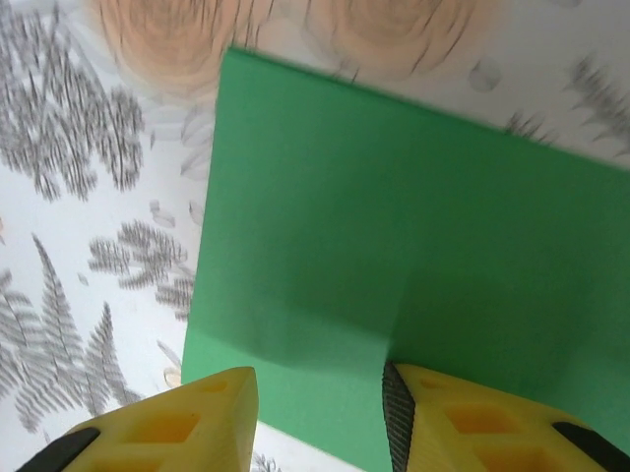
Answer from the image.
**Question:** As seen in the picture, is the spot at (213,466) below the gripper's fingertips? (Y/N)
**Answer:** Y

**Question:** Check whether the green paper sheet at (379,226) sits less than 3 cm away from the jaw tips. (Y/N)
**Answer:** N

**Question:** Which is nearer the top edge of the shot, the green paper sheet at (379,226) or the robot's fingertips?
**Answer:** the green paper sheet at (379,226)

